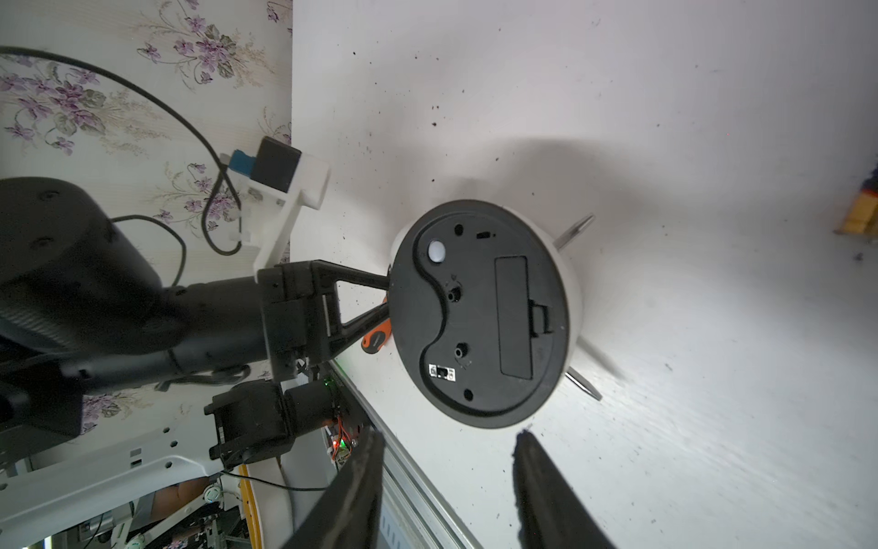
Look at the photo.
Operator: distance from fingertips to the feet seen at (575, 227)? I need it in centimetres. A rough figure will do. Spell it out.
Robot: Fourteen centimetres
